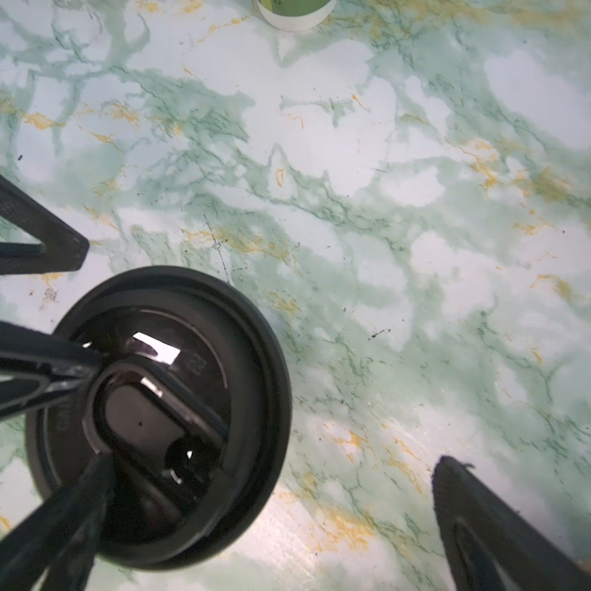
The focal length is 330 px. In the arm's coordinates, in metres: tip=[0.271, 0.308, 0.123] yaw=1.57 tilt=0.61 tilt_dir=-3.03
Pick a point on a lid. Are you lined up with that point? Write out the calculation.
Lid: pixel (160, 419)
Spot straight below the gripper: (264, 473)
Gap right in the picture ≈ -0.030 m
Gap up in the picture ≈ 0.016 m
Picture right, in the arm's axes = (cos(yaw), sin(yaw)) = (cos(1.57), sin(1.57)) = (0.001, 1.000)
Picture up, in the arm's axes = (-sin(yaw), cos(yaw)) = (-1.000, 0.001)
Move = gap right · picture right + gap up · picture up = -0.030 · (0.001, 1.000) + 0.016 · (-1.000, 0.001) = (-0.016, -0.030) m
New position = tip + move = (0.271, 0.308) + (-0.016, -0.030) = (0.255, 0.278) m
Distance to move = √((-0.016)² + (-0.030)²) = 0.034 m
Lined up (within 0.02 m)? 0.034 ≥ 0.02, so no
